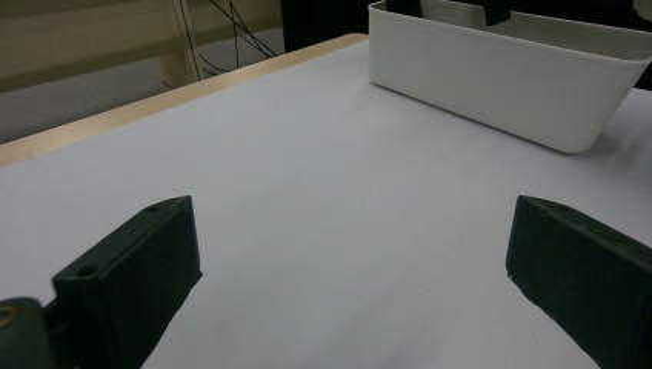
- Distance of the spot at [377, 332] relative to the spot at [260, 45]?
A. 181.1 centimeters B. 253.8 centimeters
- A
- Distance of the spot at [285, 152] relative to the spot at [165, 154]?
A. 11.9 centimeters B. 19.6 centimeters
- A
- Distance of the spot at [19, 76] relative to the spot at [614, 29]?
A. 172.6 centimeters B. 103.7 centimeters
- A
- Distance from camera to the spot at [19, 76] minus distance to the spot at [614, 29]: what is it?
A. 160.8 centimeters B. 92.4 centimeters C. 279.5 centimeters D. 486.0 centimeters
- B
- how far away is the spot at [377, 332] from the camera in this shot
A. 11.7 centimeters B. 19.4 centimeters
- B
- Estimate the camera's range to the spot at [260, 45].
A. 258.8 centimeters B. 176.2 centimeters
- B
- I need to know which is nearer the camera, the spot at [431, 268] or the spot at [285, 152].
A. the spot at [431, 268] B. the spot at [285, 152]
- A
